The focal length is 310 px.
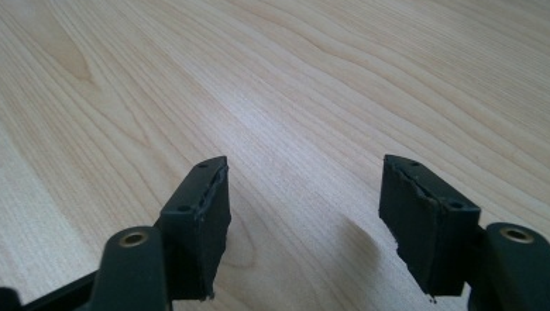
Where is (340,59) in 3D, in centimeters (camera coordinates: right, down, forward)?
(3.7, -5.4, 17.3)

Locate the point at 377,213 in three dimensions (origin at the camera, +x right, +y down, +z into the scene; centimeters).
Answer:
(4.0, 2.3, 12.0)

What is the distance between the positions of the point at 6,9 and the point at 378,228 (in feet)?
0.763

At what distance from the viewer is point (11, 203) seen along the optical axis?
0.113 meters

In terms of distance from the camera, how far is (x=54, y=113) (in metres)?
0.138

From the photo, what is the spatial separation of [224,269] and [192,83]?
9.3cm

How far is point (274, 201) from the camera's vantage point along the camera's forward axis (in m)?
0.120

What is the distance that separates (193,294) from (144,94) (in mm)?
109

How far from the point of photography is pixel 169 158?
0.128 metres

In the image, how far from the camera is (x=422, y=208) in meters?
0.073

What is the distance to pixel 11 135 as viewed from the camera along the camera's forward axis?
0.425 feet

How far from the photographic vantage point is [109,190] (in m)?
0.118

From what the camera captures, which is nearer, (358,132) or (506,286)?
(506,286)

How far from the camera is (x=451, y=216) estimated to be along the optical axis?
6.4cm

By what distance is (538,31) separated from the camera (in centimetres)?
20.4

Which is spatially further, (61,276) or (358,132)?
(358,132)

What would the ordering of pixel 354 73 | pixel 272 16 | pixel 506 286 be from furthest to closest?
pixel 272 16 → pixel 354 73 → pixel 506 286

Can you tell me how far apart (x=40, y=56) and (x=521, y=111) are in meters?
0.252

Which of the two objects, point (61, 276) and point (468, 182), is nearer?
point (61, 276)

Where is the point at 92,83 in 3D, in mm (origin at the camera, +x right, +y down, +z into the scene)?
(-89, -35, 150)

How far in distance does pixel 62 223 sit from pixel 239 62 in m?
0.109

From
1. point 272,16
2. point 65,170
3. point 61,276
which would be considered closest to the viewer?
point 61,276
